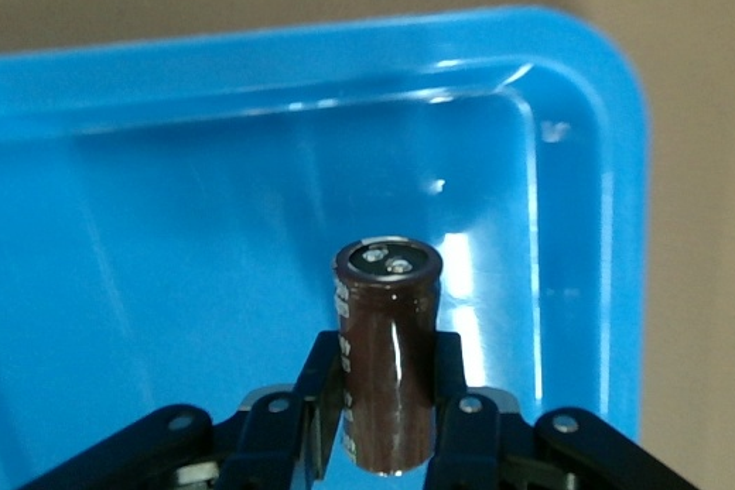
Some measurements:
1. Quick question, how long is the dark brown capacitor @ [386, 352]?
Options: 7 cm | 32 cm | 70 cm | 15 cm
7 cm
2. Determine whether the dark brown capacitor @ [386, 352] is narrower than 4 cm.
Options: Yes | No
Yes
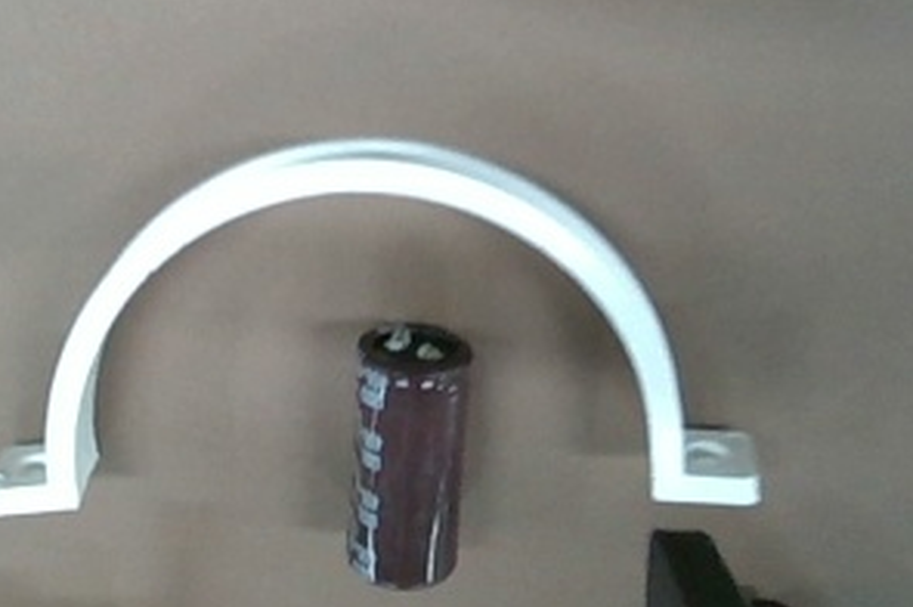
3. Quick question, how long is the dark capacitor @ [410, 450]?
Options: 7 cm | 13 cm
7 cm
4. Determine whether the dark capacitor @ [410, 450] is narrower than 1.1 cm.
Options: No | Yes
No
